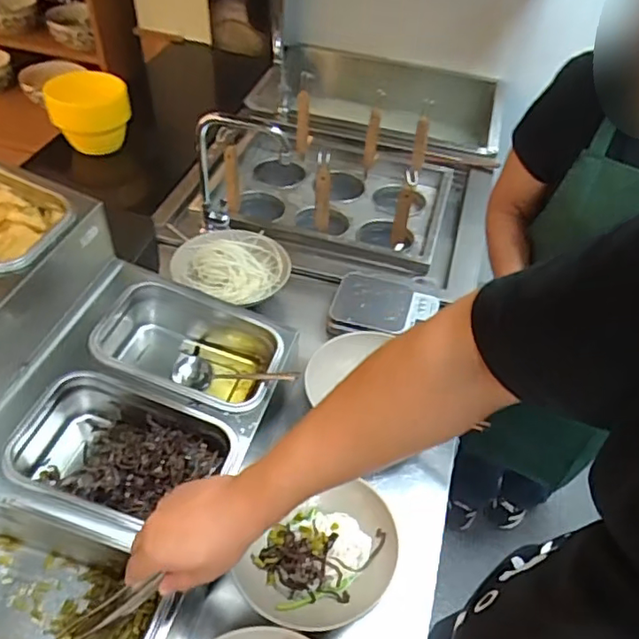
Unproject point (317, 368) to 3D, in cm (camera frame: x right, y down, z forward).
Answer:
(-0.1, 8.3, 93.5)

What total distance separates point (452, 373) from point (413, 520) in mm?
639

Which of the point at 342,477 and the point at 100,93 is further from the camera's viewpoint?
the point at 100,93

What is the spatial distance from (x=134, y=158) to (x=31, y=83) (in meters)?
0.55

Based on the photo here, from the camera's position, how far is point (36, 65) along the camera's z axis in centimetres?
186.0

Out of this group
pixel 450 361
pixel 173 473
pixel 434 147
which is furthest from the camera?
pixel 434 147

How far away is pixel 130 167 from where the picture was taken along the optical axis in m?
1.68

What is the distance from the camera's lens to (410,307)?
1.14m

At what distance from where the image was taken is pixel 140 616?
617 mm

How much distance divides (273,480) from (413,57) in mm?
2494

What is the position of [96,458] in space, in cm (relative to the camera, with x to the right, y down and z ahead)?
(-29.0, 18.4, 76.0)

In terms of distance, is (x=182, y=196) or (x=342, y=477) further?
(x=182, y=196)

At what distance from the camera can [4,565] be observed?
657 millimetres

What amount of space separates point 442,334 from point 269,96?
4.762 feet

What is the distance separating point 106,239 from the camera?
0.88 meters

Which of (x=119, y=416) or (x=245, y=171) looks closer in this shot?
(x=119, y=416)

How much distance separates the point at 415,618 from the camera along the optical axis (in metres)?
0.98

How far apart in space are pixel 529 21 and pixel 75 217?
1813 millimetres

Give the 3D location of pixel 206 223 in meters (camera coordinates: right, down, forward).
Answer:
(-0.240, -0.201, 1.294)

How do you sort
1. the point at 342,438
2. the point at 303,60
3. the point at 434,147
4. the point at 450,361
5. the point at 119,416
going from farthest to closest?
the point at 303,60
the point at 434,147
the point at 119,416
the point at 342,438
the point at 450,361

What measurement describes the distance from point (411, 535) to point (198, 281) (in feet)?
1.94

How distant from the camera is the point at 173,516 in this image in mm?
511

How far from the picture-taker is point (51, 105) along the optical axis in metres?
1.32
